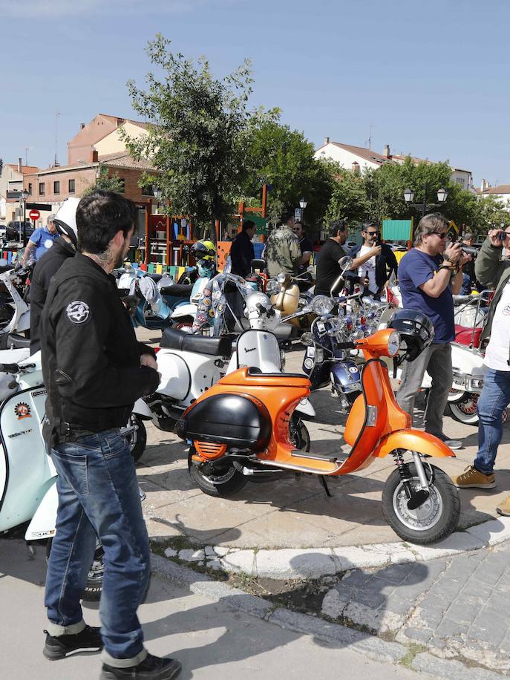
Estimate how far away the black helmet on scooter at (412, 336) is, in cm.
419.9
